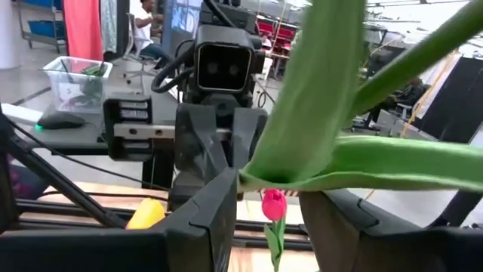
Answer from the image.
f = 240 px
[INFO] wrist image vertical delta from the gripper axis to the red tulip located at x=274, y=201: Down by 123 mm
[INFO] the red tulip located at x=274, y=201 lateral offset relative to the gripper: Right by 24 mm
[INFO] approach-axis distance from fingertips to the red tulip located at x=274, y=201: 156 mm
